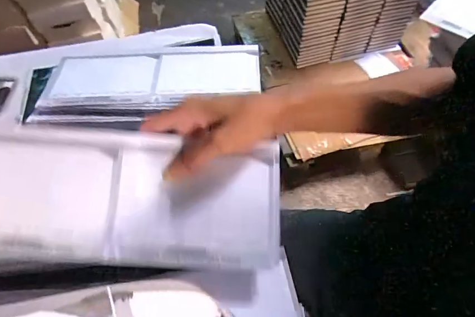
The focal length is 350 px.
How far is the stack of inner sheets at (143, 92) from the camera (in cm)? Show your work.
Endpoints: (36, 102), (260, 81)
Physical size ≈ 33.2 cm
Size in the image = √((260 − 36)² + (102 − 81)²) = 225 px
Depth = focal length × physical size / size in the image = 350 × 33.2 / 225 = 51.6 cm
